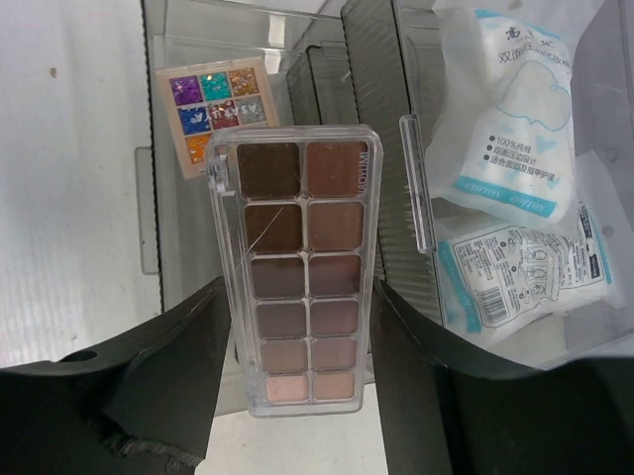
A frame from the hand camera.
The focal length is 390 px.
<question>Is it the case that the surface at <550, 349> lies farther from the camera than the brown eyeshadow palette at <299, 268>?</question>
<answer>yes</answer>
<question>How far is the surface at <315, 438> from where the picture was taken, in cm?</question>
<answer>Depth: 34.6 centimetres.</answer>
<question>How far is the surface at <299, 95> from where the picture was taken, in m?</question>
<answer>It's about 0.308 metres away.</answer>
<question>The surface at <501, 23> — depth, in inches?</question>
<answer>Close to 9.0 inches.</answer>
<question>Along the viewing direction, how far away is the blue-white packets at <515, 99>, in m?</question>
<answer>That's 0.211 metres.</answer>
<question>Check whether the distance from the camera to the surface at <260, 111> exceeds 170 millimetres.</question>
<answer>yes</answer>
